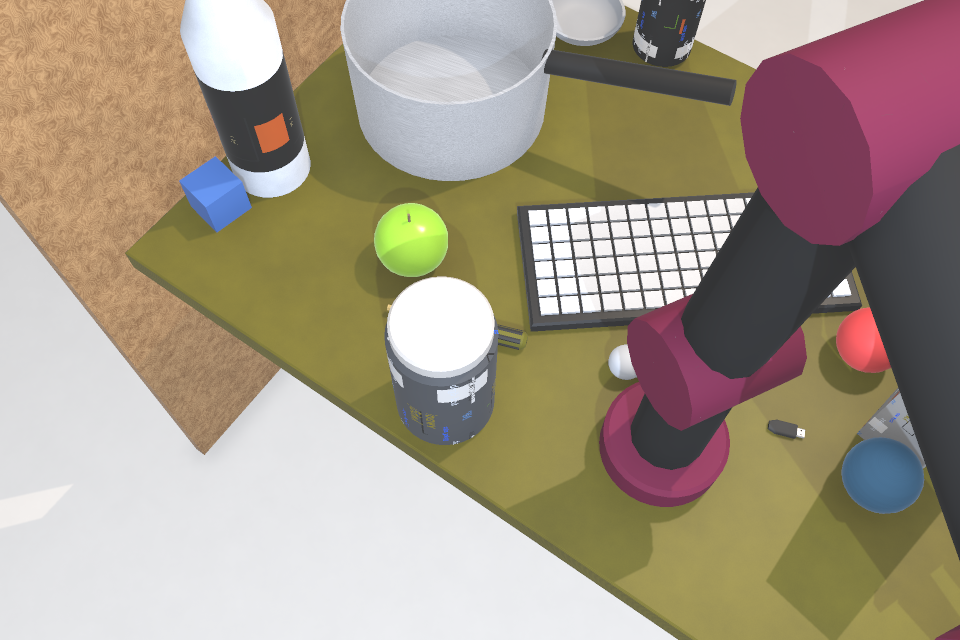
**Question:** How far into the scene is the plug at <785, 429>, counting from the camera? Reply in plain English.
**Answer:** The plug at <785, 429> sits about 765 millimeters away.

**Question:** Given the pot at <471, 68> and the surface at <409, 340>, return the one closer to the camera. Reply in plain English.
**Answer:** Pretty sure it's the surface at <409, 340>.

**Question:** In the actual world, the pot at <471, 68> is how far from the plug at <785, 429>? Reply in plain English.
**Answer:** Estimated: 486 millimeters.

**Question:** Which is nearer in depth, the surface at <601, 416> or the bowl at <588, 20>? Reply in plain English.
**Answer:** I'd say the surface at <601, 416>.

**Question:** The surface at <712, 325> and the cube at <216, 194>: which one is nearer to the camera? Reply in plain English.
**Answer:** The surface at <712, 325>, by the look of it.

